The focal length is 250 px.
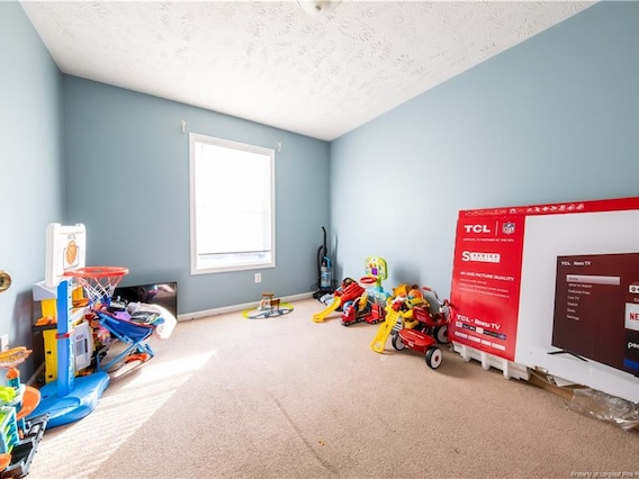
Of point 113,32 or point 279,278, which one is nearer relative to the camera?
point 113,32

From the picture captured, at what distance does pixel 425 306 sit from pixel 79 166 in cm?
386

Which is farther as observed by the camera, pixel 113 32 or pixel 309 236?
pixel 309 236

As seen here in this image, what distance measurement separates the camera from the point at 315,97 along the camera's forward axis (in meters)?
2.99

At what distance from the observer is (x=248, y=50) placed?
7.30 ft

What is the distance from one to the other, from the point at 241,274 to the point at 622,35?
4.22 meters

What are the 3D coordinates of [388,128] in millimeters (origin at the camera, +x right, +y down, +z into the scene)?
(930, -1465, 3317)

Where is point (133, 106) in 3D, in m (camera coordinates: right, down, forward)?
(-2.09, -1.50, 2.98)

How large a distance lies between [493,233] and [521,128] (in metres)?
0.93

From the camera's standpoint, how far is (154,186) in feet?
10.2

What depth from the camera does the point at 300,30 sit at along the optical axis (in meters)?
2.00

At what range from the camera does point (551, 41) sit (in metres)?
1.89

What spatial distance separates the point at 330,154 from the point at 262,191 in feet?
4.63

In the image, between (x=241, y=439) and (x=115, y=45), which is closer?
(x=241, y=439)

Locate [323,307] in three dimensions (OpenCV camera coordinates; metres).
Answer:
(0.08, 1.01, 3.78)

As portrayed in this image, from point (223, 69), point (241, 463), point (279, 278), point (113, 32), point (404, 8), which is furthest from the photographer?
point (279, 278)

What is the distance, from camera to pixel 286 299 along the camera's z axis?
161 inches

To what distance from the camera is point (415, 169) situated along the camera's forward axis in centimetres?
298

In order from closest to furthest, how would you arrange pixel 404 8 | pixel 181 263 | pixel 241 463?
pixel 241 463, pixel 404 8, pixel 181 263

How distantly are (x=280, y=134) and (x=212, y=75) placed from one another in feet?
4.66

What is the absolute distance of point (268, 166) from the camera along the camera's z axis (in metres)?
3.89

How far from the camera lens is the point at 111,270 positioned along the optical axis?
2001 millimetres

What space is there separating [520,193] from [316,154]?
3.02m
